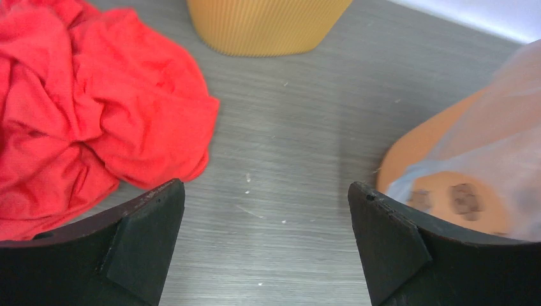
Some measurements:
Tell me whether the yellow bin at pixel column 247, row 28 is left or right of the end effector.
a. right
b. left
b.
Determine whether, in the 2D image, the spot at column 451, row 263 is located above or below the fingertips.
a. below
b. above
a.
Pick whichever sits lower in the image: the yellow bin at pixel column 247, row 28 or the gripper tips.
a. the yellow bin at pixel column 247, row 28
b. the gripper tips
b.
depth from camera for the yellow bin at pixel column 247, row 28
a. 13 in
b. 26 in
a.
